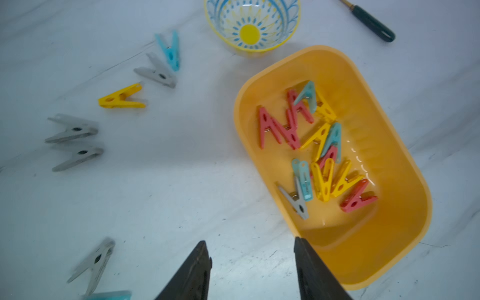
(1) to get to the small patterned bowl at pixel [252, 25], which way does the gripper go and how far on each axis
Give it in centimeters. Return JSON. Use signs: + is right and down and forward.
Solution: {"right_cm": 0.8, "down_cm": -13.1, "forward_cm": 24.8}
